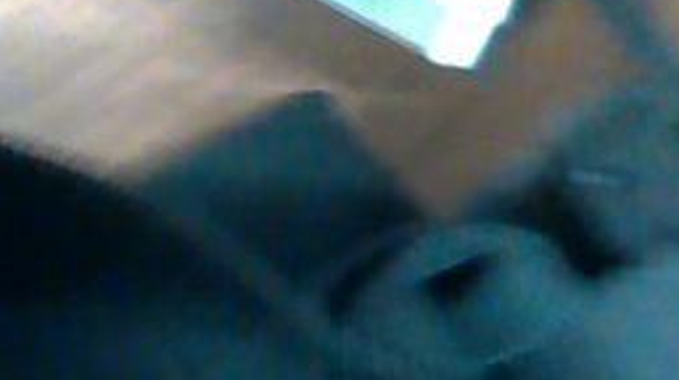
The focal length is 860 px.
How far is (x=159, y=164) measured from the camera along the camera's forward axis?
0.727 ft

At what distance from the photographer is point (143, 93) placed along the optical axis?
0.771 feet

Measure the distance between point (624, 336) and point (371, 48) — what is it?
0.157 meters

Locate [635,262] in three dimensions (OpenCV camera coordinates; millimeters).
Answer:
(37, 9, 108)

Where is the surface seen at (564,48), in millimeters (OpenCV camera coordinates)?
(68, -43, 259)

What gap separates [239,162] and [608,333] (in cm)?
12.5

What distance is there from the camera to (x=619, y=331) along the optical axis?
4.28 inches

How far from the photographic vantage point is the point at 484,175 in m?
0.233

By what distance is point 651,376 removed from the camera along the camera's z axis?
10.6cm

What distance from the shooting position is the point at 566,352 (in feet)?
0.371

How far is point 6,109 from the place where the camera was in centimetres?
22.7

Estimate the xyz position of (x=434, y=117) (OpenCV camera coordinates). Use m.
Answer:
(0.027, -0.020, 0.241)

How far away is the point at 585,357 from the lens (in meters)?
0.111

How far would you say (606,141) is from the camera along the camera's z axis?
4.34 inches

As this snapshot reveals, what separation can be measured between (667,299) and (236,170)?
0.426 feet

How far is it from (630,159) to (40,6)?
19.0 centimetres

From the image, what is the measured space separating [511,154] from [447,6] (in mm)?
103
